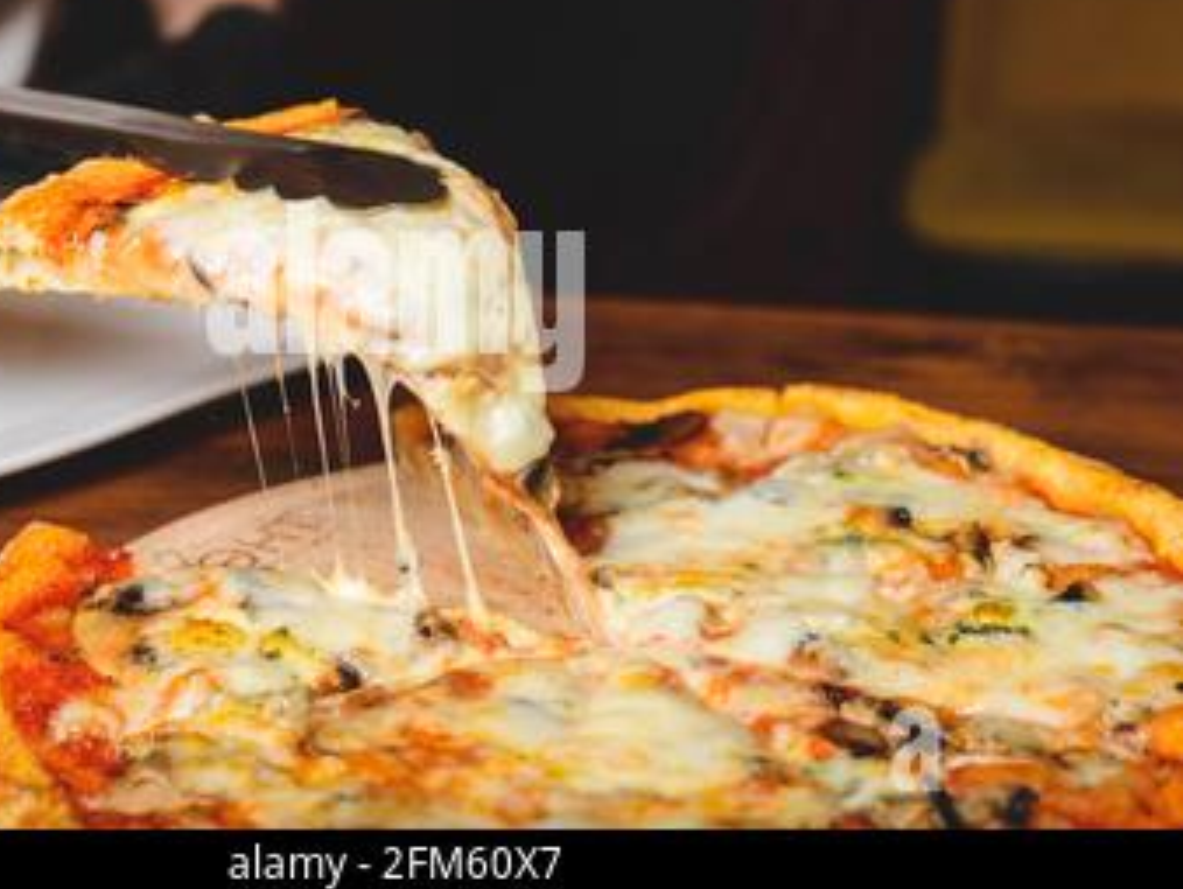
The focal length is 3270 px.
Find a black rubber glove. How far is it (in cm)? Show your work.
Position in the image: (211, 68)
Edges: (68, 89), (295, 54)
Size in pixels = √((295 - 68)² + (89 - 54)²) = 230 px
Physical size ≈ 8.2 cm
Depth = focal length × physical size / size in pixels = 3270 × 8.2 / 230 = 116.6 cm
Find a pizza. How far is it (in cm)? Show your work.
Position in the image: (323, 285)
Edges: (43, 180), (540, 390)
Size in pixels = √((540 - 43)² + (390 - 180)²) = 540 px
Physical size ≈ 13.4 cm
Depth = focal length × physical size / size in pixels = 3270 × 13.4 / 540 = 81.1 cm
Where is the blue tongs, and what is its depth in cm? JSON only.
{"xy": [61, 138], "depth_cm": 87.5}
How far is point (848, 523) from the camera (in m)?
0.88
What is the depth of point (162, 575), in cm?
85.8
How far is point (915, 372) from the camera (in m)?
1.08
